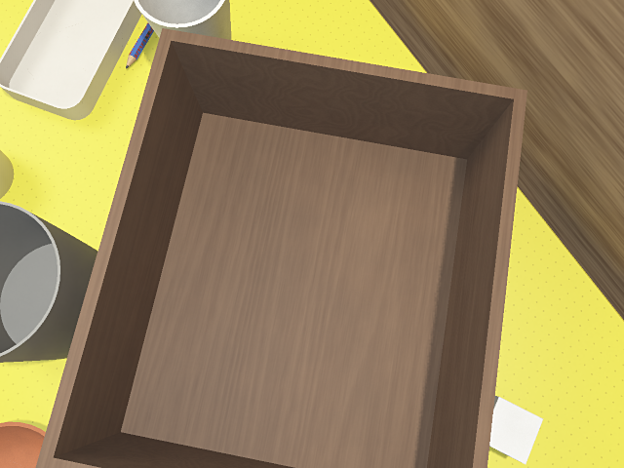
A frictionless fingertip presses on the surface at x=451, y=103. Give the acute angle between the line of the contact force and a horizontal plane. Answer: 0 deg.
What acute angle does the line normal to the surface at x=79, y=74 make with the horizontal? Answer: 90 deg.
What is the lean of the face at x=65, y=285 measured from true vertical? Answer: 1 deg.
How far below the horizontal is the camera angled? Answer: 77 deg.
